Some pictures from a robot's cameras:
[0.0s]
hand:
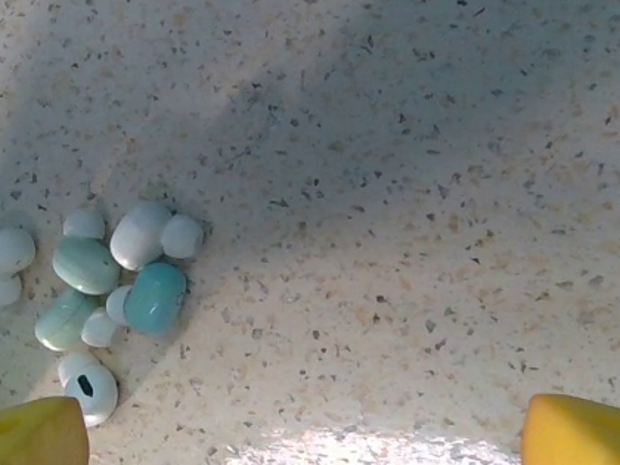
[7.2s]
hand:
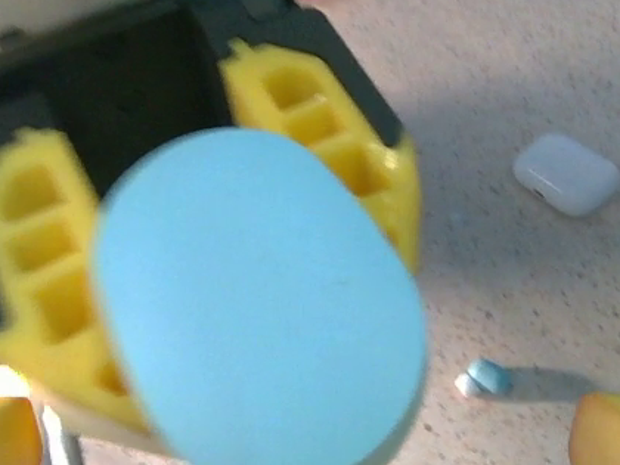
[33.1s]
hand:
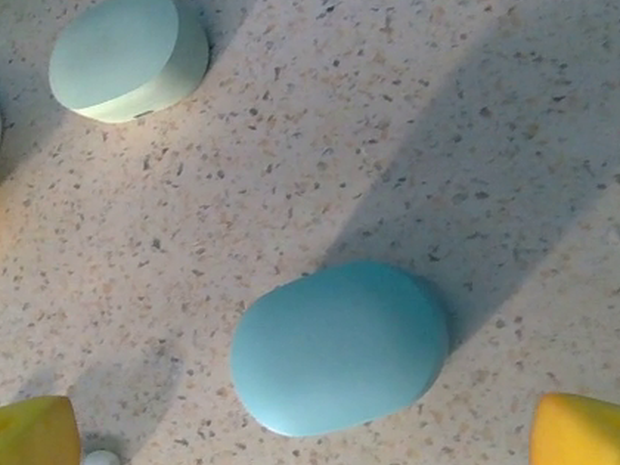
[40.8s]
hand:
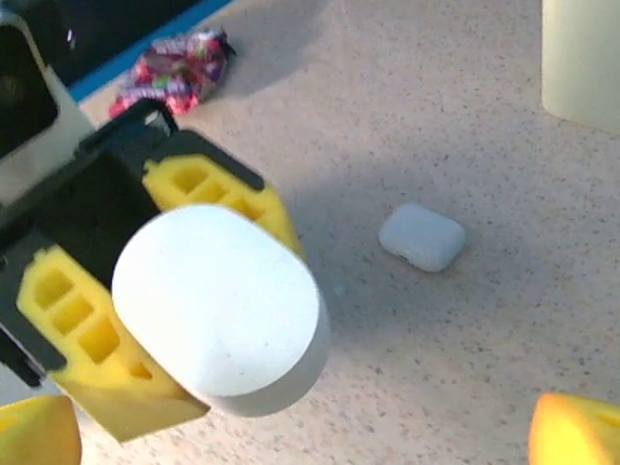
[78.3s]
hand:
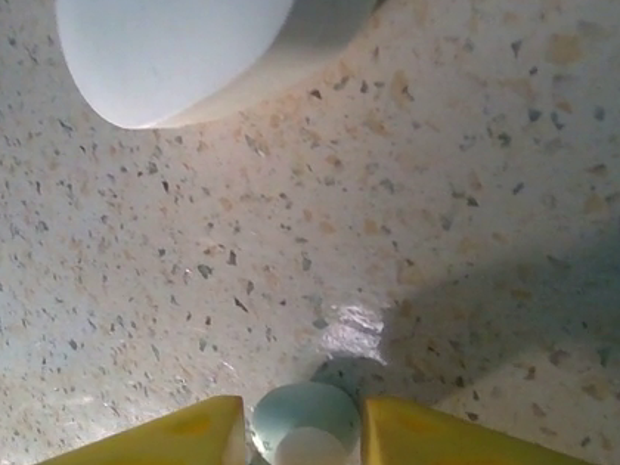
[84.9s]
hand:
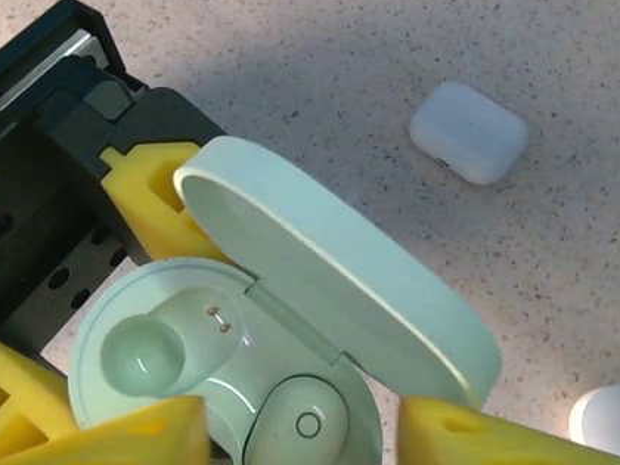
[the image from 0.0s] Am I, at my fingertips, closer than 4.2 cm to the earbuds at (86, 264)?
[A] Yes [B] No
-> [B]
